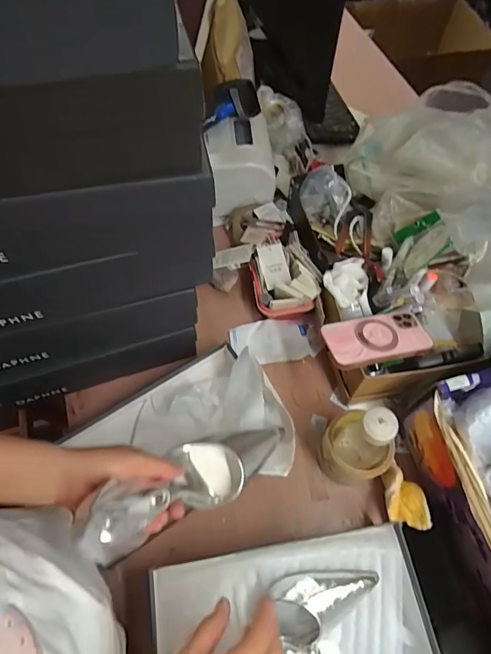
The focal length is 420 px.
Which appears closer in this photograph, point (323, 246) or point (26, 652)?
point (26, 652)

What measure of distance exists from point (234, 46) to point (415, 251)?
50.6cm

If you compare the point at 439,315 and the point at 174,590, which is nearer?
the point at 174,590

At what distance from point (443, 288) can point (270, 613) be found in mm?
576

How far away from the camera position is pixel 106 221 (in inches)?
15.82

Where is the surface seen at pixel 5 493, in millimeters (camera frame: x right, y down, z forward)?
(-216, 151, 382)

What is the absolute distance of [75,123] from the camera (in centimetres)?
30.1

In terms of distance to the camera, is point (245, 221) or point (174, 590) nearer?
point (174, 590)

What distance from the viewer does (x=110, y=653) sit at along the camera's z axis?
0.37m

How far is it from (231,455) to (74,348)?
0.26 metres

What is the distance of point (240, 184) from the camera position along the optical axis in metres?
0.76

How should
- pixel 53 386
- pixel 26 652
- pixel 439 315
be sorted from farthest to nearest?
pixel 439 315 → pixel 53 386 → pixel 26 652

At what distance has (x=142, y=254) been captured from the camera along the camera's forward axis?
45.7cm

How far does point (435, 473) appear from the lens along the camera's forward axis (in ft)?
1.80

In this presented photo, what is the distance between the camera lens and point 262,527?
57.8 cm

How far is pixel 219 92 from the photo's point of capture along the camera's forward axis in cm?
74.0

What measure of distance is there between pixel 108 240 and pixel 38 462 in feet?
0.73

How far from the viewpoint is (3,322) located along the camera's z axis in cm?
48.6

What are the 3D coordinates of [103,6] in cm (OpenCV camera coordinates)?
(-8.7, -19.7, 26.1)

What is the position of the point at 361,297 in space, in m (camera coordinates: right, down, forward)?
(0.175, -0.044, 0.641)

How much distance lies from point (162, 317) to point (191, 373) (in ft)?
0.46

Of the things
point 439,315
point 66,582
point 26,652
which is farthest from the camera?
point 439,315

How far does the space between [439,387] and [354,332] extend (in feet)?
0.41
